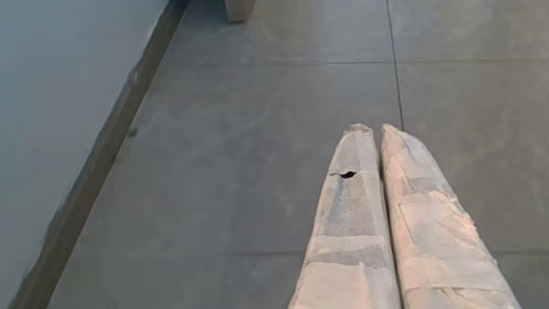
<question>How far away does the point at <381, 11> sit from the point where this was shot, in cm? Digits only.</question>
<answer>160.2</answer>
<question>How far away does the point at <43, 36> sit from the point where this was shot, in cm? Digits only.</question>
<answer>94.2</answer>
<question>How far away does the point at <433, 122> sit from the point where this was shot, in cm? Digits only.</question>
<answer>118.8</answer>
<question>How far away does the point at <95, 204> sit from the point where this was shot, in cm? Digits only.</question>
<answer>108.3</answer>
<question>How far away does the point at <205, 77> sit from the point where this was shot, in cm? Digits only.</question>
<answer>140.2</answer>
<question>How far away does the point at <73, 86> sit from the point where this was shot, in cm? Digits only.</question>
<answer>103.7</answer>
